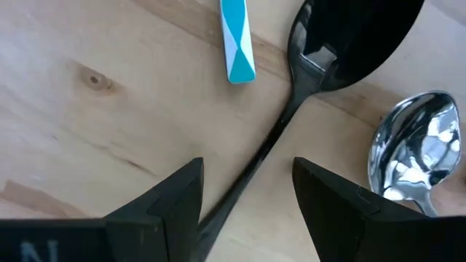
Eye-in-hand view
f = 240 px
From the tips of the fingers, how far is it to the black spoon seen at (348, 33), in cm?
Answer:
approx. 6.9 cm
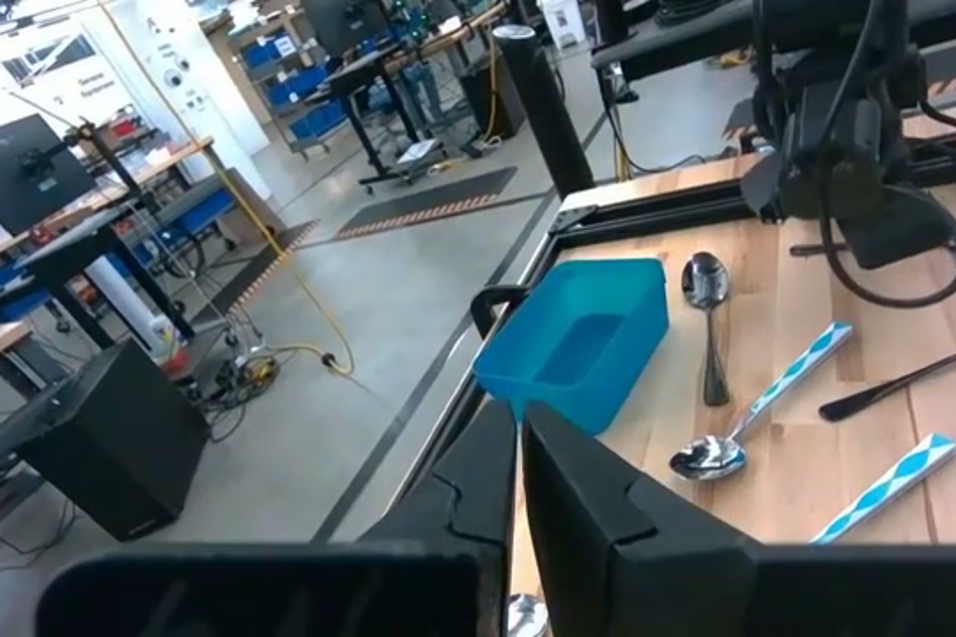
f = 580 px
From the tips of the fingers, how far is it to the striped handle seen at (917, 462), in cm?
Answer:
approx. 36.2 cm
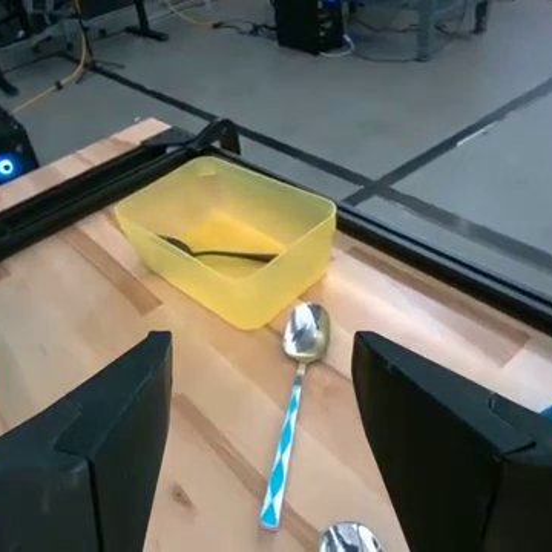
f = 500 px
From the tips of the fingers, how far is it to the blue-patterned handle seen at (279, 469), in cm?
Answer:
approx. 23.1 cm
